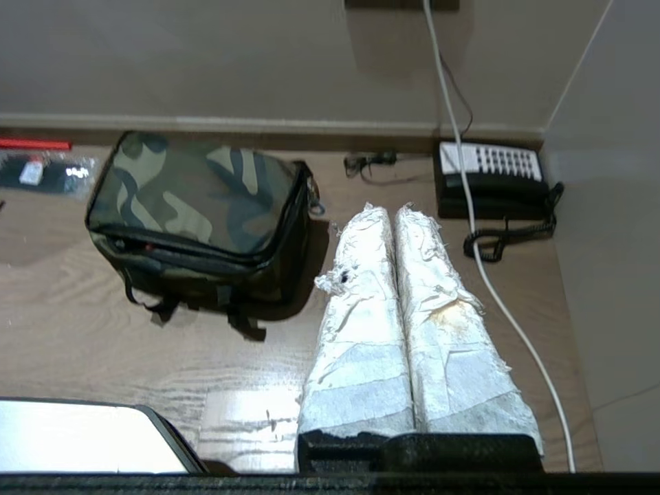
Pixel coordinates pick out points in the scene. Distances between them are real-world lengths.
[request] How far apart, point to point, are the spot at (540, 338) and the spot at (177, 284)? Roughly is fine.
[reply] 60 centimeters.
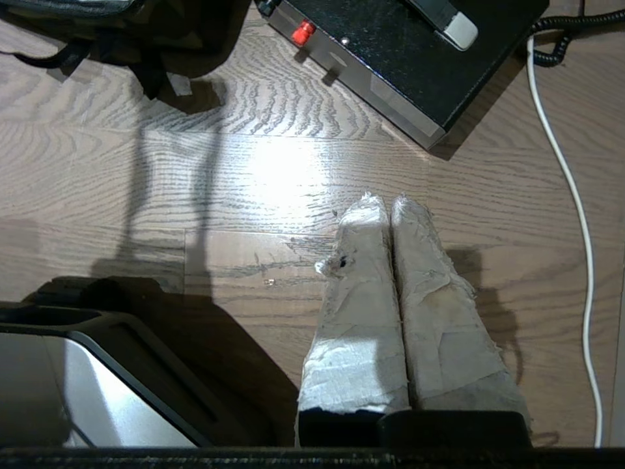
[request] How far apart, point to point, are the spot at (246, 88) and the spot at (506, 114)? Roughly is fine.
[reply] 35 centimeters.
